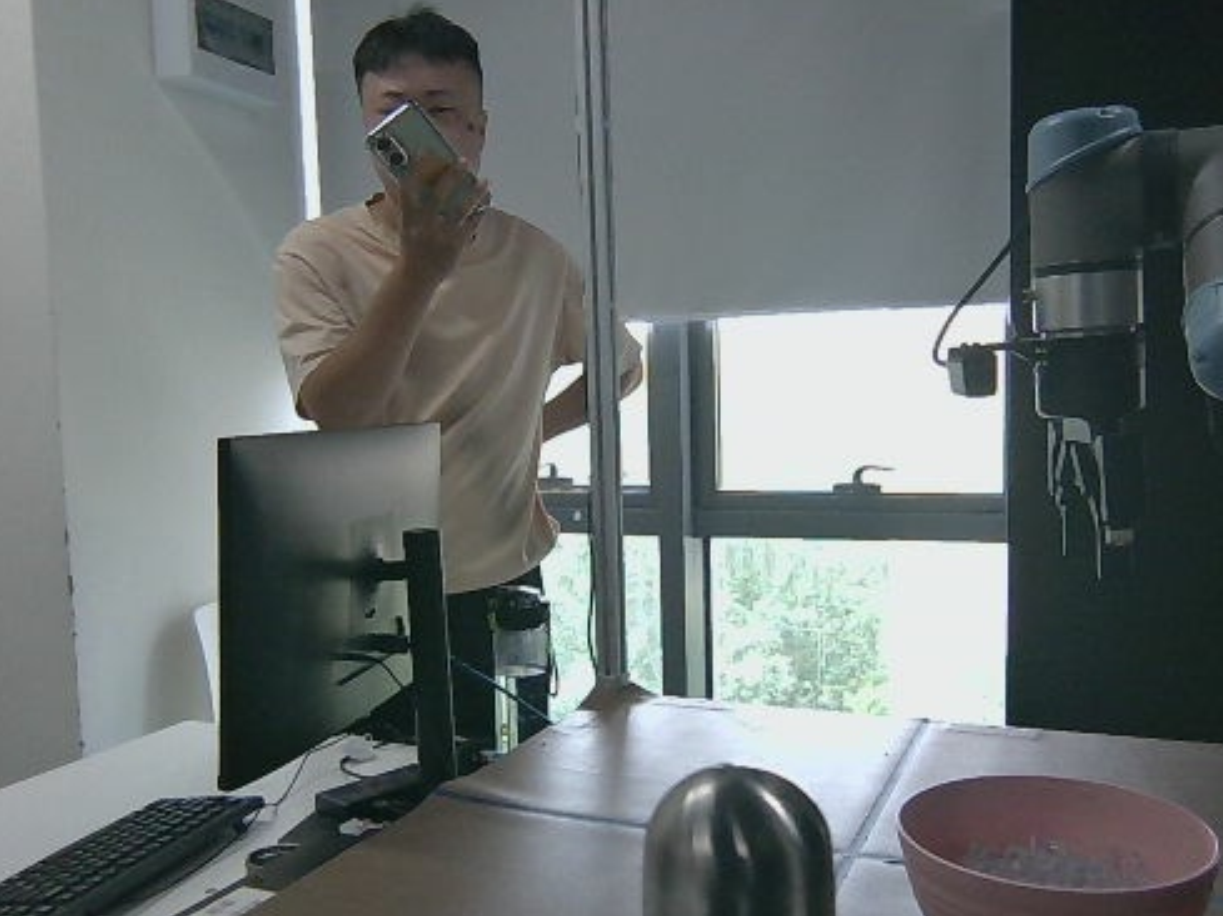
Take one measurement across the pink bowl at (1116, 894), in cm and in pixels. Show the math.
Physical size ≈ 17.2 cm
Opposite edges: (908, 872), (1206, 905)
Size in the image = √((1206 − 908)² + (905 − 872)²) = 300 px
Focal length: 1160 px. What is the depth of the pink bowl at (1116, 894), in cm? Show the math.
Distance = focal length × physical size ÷ size in the image = 1160 × 17.2 ÷ 300 = 66.5 cm
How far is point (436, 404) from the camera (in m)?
1.754
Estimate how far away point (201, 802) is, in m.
1.331
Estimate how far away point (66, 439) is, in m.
2.195
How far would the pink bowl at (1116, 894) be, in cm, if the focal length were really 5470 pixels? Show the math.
Distance = focal length × physical size ÷ size in the image = 5470 × 17.2 ÷ 300 = 313.6 cm
